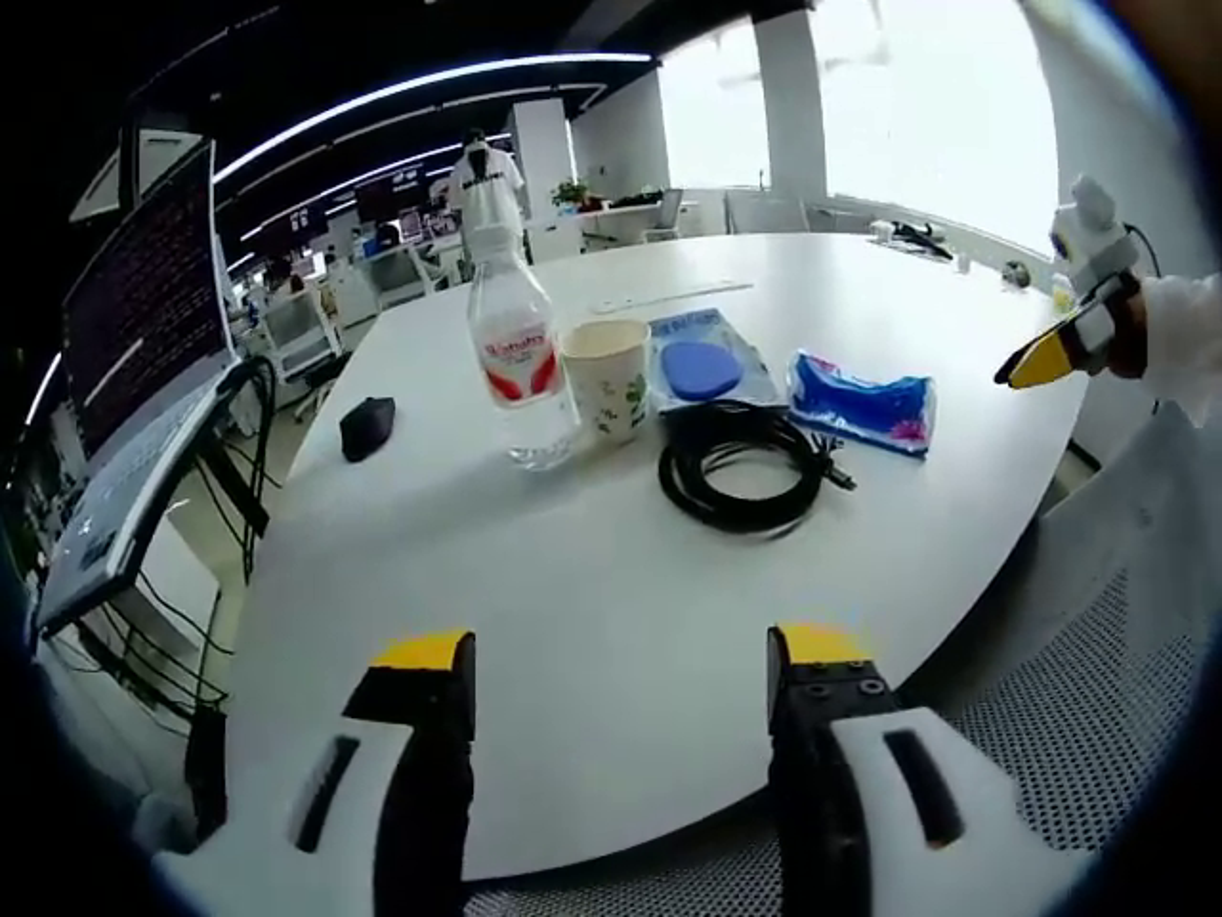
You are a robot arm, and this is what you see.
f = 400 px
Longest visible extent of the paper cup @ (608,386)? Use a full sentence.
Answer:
At full length, the paper cup @ (608,386) measures close to 9.5 cm.
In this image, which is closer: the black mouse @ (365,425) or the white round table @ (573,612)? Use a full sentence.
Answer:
Between the black mouse @ (365,425) and the white round table @ (573,612), the one that comes first in depth is the white round table.
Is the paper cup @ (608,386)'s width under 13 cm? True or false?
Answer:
true
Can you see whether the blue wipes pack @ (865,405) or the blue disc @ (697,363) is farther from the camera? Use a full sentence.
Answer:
In this photo, of the blue wipes pack @ (865,405) and the blue disc @ (697,363), the more distant one is the blue disc.
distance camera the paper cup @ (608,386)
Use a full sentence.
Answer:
The paper cup @ (608,386) lies at roughly 27.5 cm from the camera.
